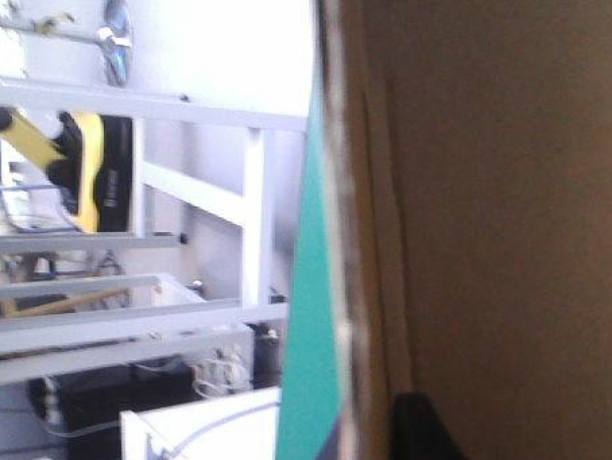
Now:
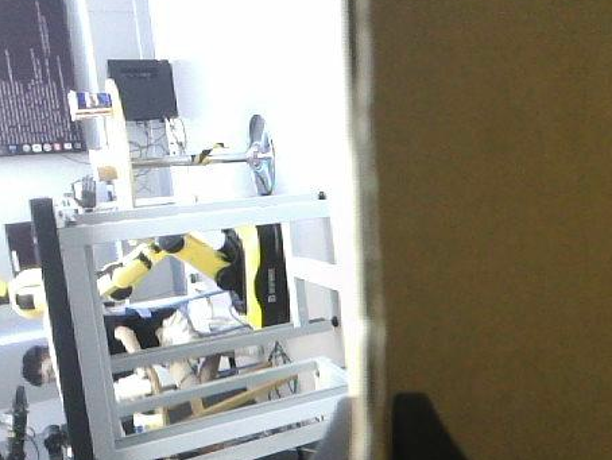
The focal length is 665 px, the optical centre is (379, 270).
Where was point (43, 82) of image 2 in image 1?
out of view
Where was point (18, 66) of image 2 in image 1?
out of view
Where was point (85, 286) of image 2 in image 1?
out of view
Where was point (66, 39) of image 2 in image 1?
out of view
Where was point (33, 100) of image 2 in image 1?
out of view
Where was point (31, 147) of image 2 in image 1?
out of view
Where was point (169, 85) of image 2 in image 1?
out of view
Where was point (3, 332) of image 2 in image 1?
out of view
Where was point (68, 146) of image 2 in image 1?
out of view
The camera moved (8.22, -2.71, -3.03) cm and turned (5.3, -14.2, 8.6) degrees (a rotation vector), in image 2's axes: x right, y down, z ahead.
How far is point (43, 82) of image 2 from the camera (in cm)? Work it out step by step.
Same point in image 1: out of view, so can't triangulate
Depth by eye ≈ 451.7 cm
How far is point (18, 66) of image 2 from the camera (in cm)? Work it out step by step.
Same point in image 1: out of view, so can't triangulate
Depth by eye ≈ 444.5 cm
